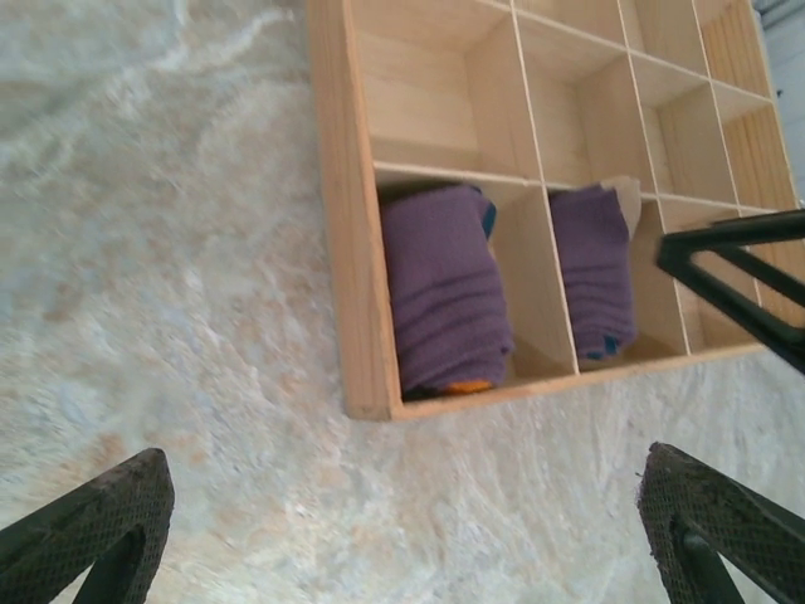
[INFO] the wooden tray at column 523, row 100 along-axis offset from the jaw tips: 243 millimeters
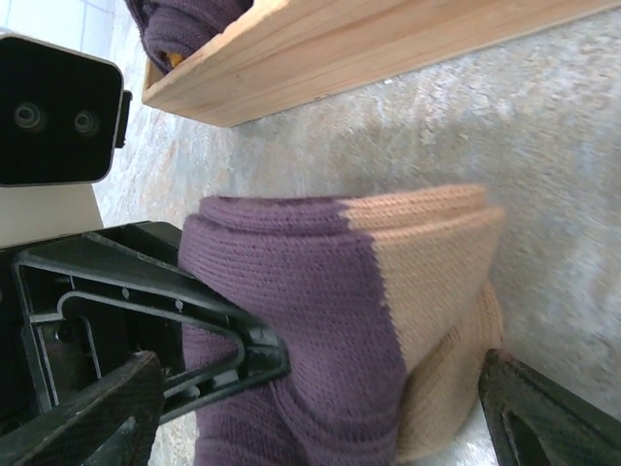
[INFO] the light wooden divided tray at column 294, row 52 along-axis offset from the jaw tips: 64 millimeters
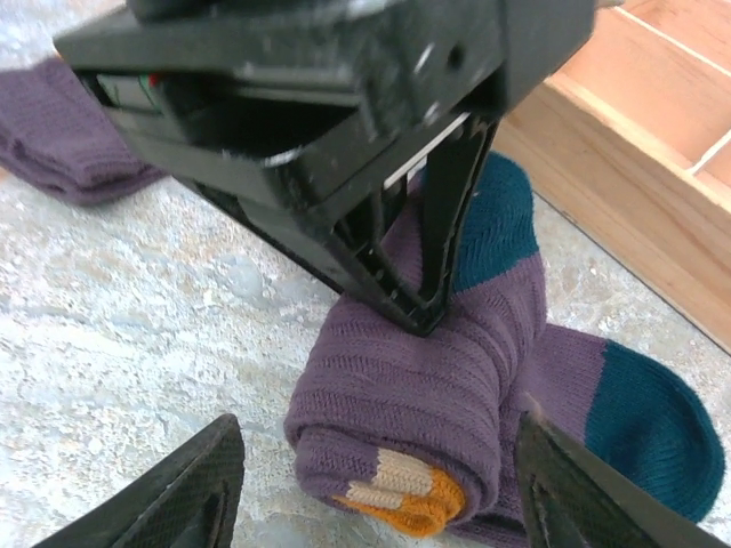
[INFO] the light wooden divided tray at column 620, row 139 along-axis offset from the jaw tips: 122 millimeters
